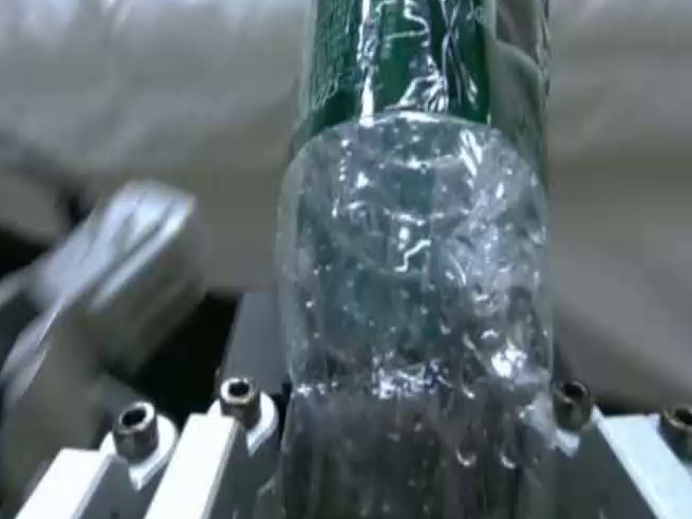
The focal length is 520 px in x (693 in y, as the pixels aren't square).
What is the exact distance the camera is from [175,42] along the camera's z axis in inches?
10.74

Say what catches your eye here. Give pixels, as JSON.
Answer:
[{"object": "bottle", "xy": [417, 270]}]

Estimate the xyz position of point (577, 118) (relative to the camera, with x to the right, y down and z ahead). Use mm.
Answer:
(124, -56, 280)

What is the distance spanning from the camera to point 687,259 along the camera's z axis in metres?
0.30

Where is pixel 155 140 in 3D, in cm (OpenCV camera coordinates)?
(-10.9, -5.1, 29.5)

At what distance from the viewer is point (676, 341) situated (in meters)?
0.31

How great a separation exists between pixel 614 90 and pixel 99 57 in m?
0.27

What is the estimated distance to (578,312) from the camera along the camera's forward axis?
1.015ft

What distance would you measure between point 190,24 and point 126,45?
0.04 meters

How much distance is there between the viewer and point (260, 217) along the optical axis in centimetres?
31.3

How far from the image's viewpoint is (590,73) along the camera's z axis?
269mm

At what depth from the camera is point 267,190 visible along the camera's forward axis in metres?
0.31

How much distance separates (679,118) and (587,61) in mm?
59

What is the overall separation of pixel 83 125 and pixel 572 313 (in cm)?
30.0

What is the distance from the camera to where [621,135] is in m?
0.28
